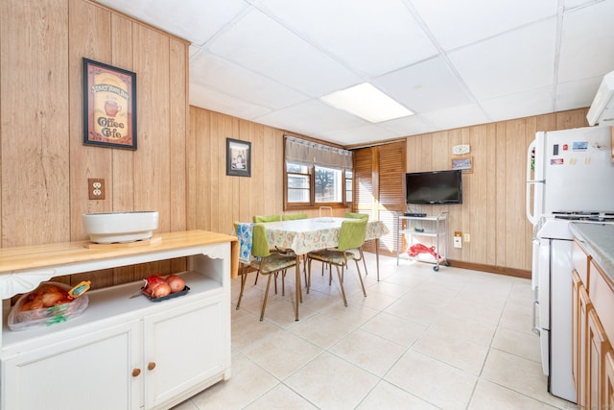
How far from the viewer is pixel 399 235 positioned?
15.7 ft

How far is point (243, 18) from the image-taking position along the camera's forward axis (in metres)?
1.67

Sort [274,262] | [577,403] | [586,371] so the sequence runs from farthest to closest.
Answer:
[274,262] > [577,403] > [586,371]

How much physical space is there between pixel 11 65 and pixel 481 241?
5099mm

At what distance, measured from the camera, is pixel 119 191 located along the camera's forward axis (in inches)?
61.8

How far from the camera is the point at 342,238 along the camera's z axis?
8.87 feet

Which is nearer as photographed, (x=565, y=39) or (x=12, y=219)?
(x=12, y=219)

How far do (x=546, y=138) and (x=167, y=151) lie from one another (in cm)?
323

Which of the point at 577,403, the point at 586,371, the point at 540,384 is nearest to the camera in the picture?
the point at 586,371

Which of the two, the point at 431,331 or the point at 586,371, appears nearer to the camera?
the point at 586,371

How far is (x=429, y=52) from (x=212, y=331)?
2.47m

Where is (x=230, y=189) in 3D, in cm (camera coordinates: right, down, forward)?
(-108, -22, 369)

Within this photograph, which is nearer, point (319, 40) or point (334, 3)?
point (334, 3)

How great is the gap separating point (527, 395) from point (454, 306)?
1.23 m

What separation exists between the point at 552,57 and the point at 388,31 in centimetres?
143

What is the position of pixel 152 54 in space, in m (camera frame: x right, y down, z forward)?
(-1.02, -1.00, 1.72)

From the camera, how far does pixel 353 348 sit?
1964 mm

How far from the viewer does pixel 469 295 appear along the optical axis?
9.91ft

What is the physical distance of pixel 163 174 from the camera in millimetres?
1756

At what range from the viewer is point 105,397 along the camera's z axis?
1.13m

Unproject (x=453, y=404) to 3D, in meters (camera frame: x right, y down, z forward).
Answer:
(0.80, 1.09, 1.42)

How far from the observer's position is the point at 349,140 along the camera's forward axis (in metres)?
5.07

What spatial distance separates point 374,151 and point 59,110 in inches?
185
